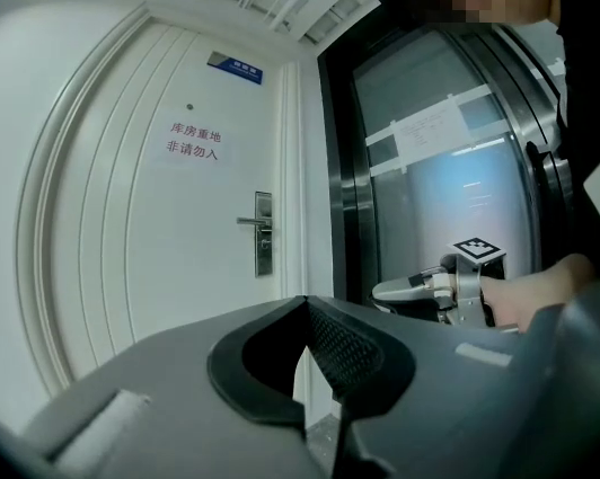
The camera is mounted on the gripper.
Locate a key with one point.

I don't see the key anywhere in the frame.

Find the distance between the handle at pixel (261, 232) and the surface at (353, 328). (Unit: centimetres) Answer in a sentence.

Going straight from the handle at pixel (261, 232) to the surface at (353, 328) covers 59.8 centimetres.

